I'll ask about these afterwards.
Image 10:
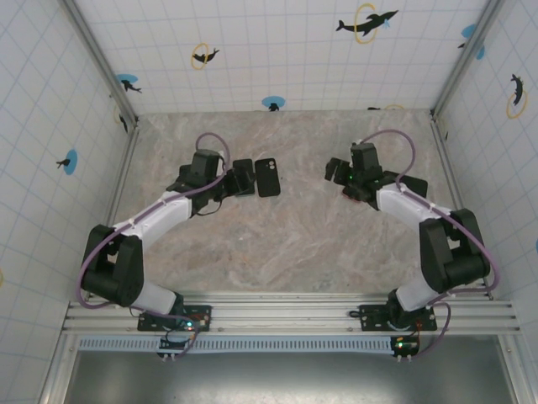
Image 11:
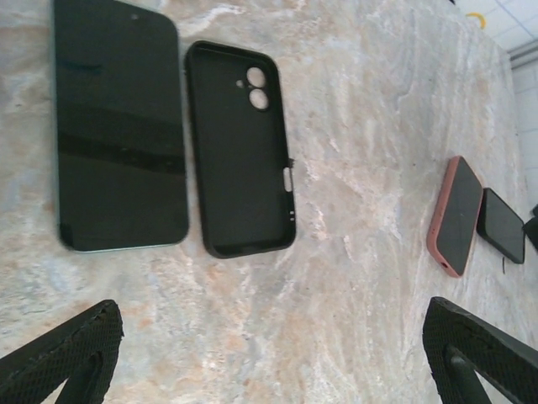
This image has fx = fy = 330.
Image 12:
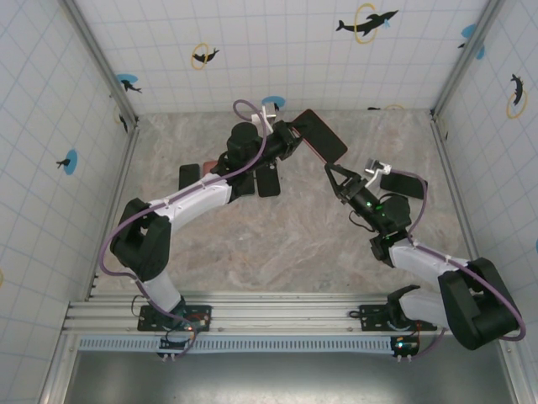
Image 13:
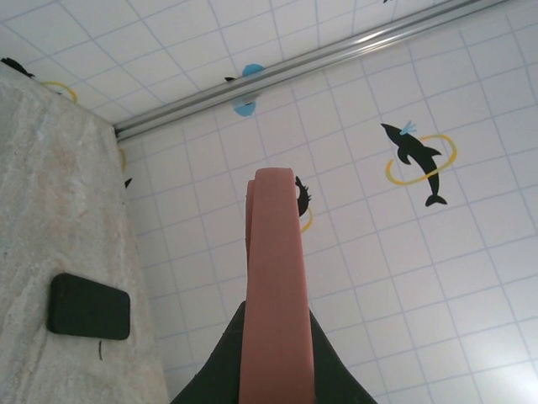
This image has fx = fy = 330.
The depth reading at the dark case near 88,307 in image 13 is 44.2 centimeters.
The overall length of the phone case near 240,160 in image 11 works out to 15.2 centimeters.
